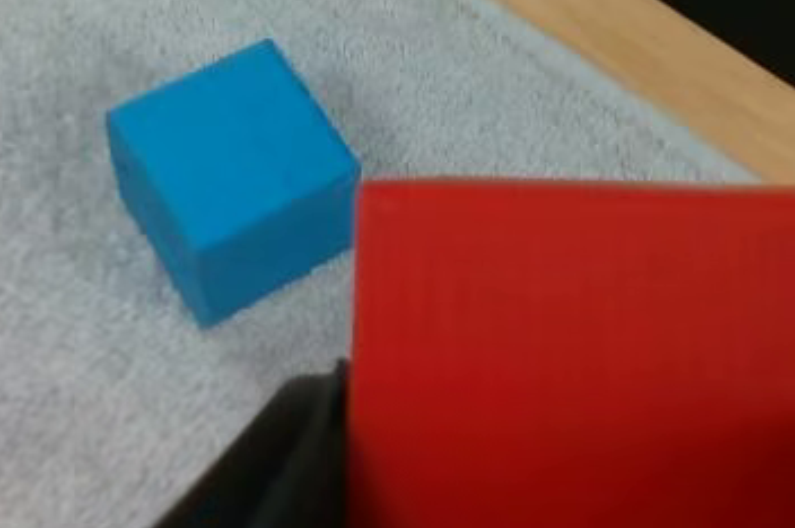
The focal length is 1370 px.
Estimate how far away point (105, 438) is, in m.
0.294
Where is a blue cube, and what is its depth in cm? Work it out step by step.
Position in the image: (233, 172)
Endpoints: (178, 81), (298, 277)
Size in pixels = sqrt((298 - 178)**2 + (277 - 81)**2) = 230 px
Actual size ~ 5.3 cm
Depth = focal length * actual size / size in pixels = 1370 * 5.3 / 230 = 31.6 cm
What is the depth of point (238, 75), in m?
0.301
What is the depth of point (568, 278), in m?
0.105
